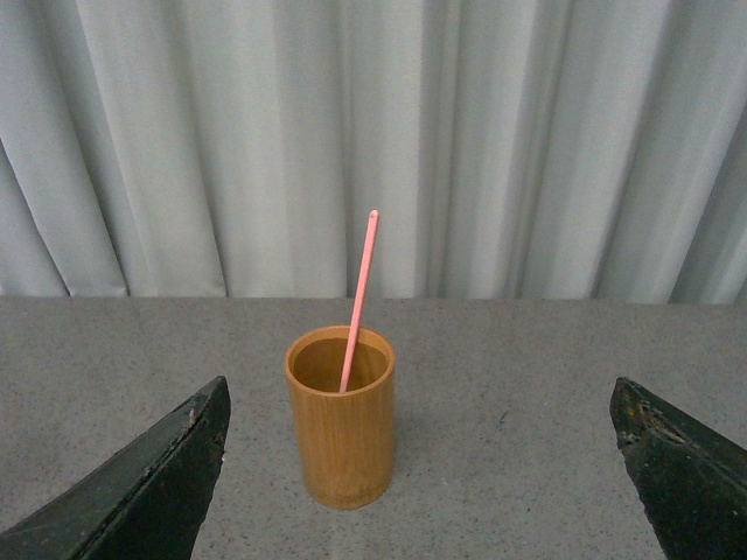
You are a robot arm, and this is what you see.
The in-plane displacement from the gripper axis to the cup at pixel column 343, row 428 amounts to 3.0 centimeters left and 18.3 centimeters down.
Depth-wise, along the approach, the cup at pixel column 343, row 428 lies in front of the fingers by 15.8 centimeters.
